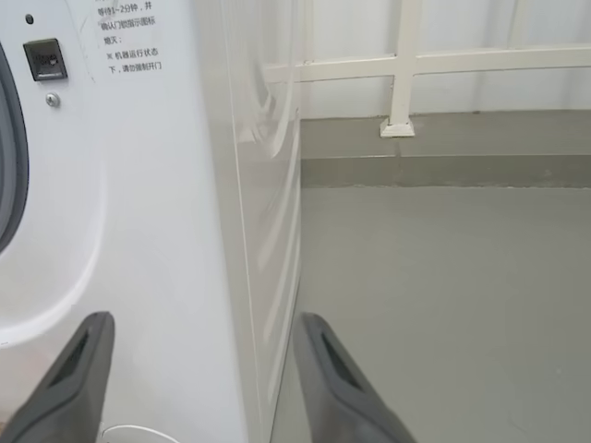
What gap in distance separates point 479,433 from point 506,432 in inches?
1.08

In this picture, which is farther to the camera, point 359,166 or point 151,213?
point 359,166

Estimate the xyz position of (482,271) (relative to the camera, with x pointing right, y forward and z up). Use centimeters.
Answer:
(28.2, 78.7, -8.1)

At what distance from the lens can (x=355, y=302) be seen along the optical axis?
2.408 feet

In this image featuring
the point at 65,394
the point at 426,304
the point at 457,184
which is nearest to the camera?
the point at 65,394

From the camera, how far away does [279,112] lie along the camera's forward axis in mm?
457

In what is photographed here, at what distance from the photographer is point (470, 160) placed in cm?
100.5

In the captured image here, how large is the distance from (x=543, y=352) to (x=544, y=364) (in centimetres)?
2.2

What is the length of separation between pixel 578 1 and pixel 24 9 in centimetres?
108.8

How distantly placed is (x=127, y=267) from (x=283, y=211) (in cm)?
25.1

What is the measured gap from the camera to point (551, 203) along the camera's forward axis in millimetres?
943

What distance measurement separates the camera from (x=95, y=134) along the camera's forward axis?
0.25 metres

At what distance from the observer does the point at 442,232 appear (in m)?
0.88

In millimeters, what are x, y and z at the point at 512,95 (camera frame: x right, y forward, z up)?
(468, 1165, 277)

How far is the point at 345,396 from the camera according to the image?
0.08 meters

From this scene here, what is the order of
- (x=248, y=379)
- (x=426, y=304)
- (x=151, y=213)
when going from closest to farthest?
(x=151, y=213) < (x=248, y=379) < (x=426, y=304)

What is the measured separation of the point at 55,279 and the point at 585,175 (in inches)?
38.93

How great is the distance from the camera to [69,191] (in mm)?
282

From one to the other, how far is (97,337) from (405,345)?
2.031 ft

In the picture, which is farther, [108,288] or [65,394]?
[108,288]

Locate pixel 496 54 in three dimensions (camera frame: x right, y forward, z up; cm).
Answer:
(38.4, 102.9, 32.6)

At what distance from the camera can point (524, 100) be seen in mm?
1166

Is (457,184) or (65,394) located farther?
(457,184)
